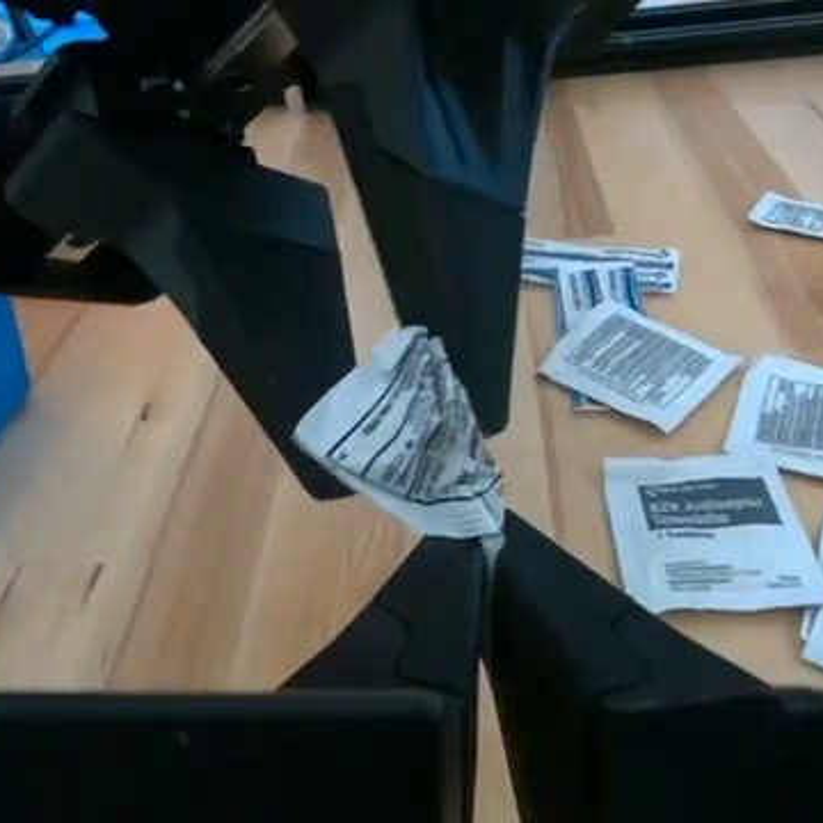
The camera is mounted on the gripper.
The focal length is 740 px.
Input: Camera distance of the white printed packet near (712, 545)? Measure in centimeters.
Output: 20.9 cm
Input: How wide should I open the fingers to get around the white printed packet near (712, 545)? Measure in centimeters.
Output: 5.3 cm
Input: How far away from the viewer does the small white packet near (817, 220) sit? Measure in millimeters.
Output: 334 mm
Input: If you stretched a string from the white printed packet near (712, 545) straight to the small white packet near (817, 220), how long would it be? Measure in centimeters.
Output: 20.3 cm
